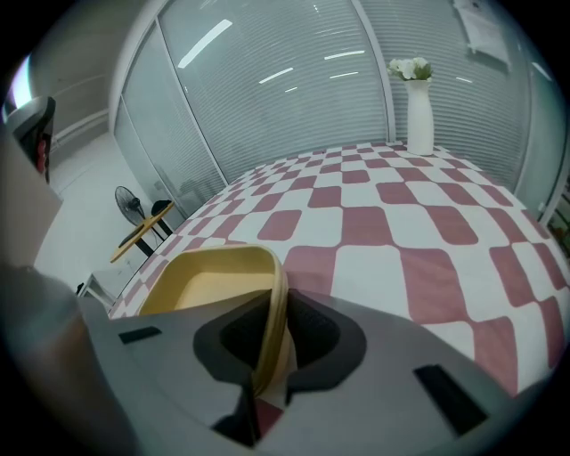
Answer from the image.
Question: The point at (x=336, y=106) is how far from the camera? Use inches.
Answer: 18.2 in.

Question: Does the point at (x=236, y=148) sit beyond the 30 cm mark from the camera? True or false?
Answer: True.

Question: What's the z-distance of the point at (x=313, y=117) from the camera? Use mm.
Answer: 528 mm.

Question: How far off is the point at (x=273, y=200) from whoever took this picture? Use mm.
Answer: 327 mm.

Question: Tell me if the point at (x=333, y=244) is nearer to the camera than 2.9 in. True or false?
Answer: False.

